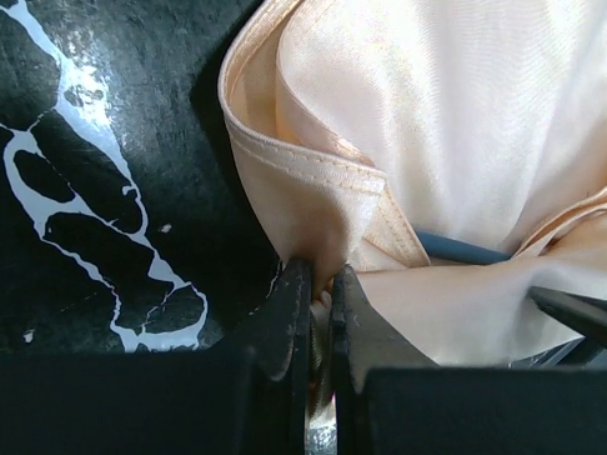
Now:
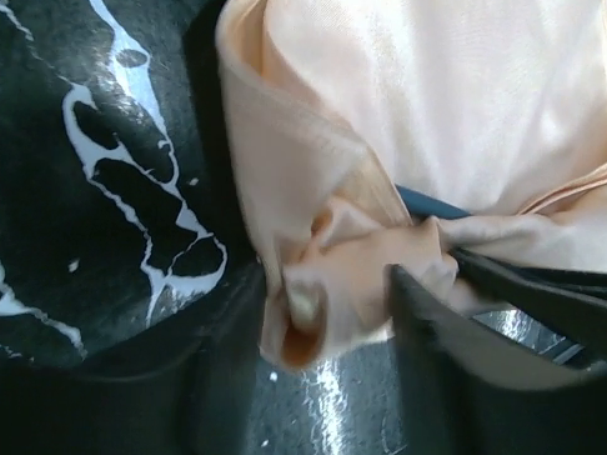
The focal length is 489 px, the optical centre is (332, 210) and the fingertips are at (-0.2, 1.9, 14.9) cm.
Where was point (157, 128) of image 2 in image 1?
[120, 172]
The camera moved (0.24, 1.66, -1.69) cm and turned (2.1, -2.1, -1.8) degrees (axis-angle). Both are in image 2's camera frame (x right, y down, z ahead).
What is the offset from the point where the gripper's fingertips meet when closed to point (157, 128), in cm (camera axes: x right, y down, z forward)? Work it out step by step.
Same point in image 1: (120, 172)
Lens distortion: small
Without the rotation = (120, 172) rotated by (-2.1, 2.1, 1.8) degrees = (142, 184)
Disparity in y = 184 - 128 = 56 px
Pixels from centre = 184 - 210 = -26 px
Depth = (focal length * move down - pixels from centre * move ahead) / disparity = (489 * 1.66 - (-26) * (-1.69)) / 56 = (811.74 - 43.94) / 56 = 767.8 / 56 = 13.7 cm
Right of the camera = (x - centre x) * depth / focal length = (157 - 332) * 13.7 / 489 = -4.9 cm
Down from the camera = (y - centre y) * depth / focal length = (128 - 210) * 13.7 / 489 = -2.3 cm
Offset = (right, down, depth) - fingertips = (-4.9, -2.3, 13.7) - (-0.2, 1.9, 14.9) = (-4.7, -4.2, -1.2) cm
Between the fingers? no
